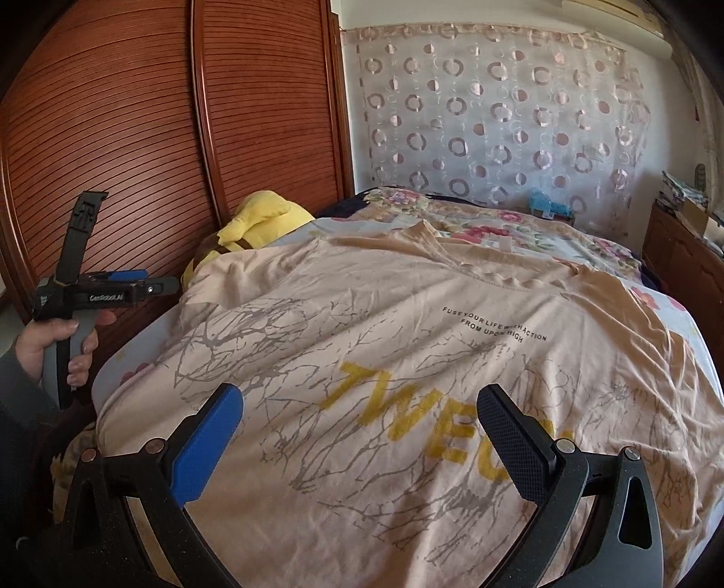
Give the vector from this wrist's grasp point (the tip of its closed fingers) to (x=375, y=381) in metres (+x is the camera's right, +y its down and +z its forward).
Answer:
(0.010, 0.016, 0.067)

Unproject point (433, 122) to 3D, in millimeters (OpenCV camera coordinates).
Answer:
(533, -1351, 1665)

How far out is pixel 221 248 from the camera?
0.589 m

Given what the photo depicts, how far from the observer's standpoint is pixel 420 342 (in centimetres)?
22.5

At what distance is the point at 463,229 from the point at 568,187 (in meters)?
1.180

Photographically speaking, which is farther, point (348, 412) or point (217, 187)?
point (217, 187)

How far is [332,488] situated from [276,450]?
0.147 feet

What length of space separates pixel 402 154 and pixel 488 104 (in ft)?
2.613

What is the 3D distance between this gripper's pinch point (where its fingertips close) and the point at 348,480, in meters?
0.061

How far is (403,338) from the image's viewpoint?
0.762 feet

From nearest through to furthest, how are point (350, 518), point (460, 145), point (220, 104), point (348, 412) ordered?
1. point (350, 518)
2. point (348, 412)
3. point (220, 104)
4. point (460, 145)

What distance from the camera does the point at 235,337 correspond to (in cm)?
24.0

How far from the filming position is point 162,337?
26.6cm

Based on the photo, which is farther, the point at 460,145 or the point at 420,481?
the point at 460,145

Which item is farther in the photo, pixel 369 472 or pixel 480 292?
pixel 480 292

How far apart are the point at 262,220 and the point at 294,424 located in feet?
1.842

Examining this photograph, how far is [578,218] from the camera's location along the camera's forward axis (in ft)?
4.774

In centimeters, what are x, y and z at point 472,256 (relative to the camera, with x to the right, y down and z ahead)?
(14.4, -6.6, 33.4)

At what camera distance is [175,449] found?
0.061m

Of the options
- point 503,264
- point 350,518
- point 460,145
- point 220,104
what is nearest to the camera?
point 350,518

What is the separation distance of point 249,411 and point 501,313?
9.20 inches

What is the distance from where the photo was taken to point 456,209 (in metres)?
1.242

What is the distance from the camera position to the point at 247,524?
0.364ft

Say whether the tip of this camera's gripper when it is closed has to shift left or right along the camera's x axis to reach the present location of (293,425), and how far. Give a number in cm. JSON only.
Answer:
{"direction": "left", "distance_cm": 4.5}

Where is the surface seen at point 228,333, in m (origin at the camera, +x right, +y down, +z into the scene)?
(-0.123, 0.023, 0.241)

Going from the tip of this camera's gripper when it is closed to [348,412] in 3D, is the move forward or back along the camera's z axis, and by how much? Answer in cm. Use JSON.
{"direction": "forward", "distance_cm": 4.7}

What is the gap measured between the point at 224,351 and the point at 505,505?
0.802 feet
